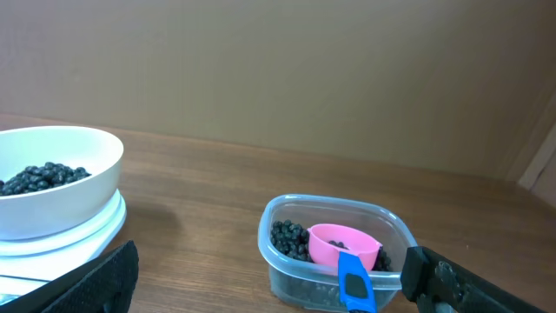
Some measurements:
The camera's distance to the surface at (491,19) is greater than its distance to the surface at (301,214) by 17cm.
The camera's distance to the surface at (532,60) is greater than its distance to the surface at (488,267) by 16cm.
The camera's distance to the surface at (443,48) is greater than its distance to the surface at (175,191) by 9cm.
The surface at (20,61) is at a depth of 59cm.
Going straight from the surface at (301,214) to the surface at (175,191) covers 22cm.
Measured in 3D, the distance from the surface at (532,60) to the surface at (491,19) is 12cm.
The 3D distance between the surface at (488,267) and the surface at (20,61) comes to 92cm.
